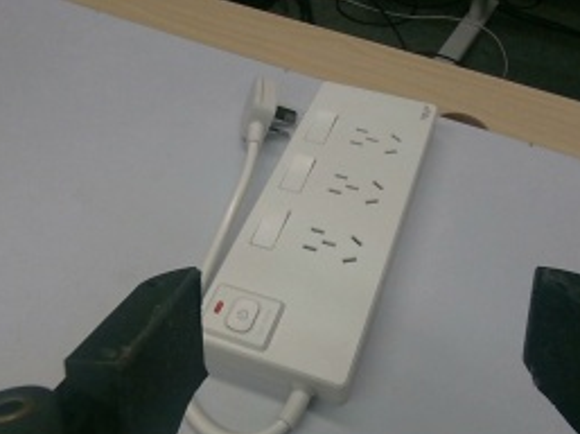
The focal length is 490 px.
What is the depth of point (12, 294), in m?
0.288
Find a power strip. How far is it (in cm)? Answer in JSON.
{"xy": [294, 285], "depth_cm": 26.2}
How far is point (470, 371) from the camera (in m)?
0.262
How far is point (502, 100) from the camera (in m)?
0.417
